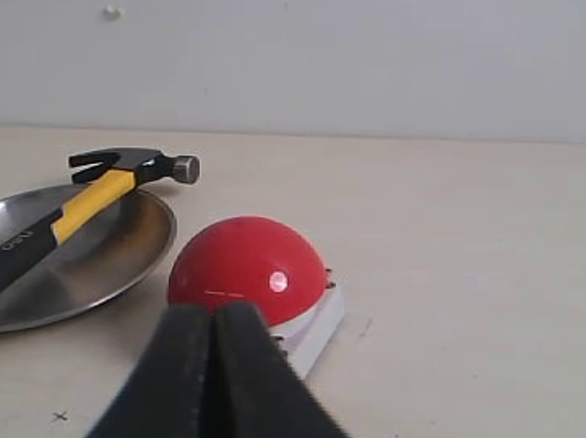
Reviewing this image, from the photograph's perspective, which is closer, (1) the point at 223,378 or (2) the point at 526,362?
(1) the point at 223,378

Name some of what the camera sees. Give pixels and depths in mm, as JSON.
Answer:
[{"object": "hammer", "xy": [10, 253], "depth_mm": 537}, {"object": "red button", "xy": [245, 265], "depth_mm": 443}]

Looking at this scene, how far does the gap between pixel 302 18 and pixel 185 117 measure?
16.8 cm

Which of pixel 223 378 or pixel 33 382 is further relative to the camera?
pixel 33 382

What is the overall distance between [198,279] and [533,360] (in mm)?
186

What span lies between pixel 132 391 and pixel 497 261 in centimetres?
48.4

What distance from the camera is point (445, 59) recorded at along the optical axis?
685 mm

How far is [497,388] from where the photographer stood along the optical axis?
44.7cm

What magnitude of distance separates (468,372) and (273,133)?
1.223 feet

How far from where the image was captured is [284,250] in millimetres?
453

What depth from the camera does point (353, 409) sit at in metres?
0.440

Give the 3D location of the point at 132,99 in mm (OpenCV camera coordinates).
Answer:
(-165, -122, 804)

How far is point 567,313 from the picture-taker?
49.6 centimetres

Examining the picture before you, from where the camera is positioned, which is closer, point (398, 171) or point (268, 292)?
point (268, 292)

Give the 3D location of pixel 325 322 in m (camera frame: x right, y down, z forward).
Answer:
(0.018, 0.060, 0.481)

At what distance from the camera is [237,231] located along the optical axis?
1.501ft

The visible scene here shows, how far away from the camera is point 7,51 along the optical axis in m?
0.818

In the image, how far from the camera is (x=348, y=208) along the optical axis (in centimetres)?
63.2
